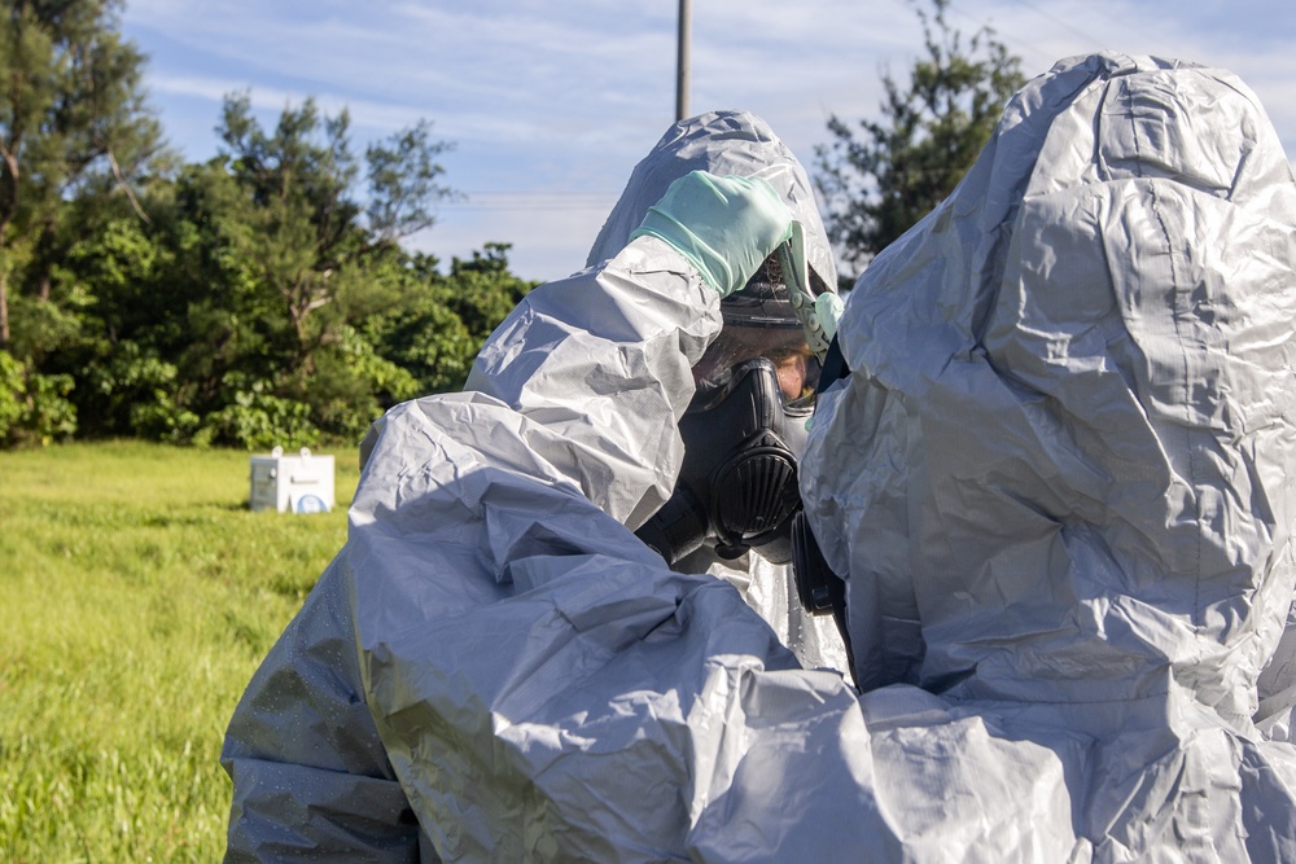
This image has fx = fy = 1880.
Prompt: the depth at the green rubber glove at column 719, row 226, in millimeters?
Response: 1275 millimeters

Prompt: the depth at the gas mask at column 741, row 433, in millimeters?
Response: 1383 millimeters

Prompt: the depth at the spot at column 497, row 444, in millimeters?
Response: 1111 millimeters

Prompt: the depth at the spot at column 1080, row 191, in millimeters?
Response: 947 millimeters

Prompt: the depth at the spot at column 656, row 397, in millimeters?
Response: 1198 millimeters

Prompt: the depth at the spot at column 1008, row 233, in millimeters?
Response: 962 millimeters

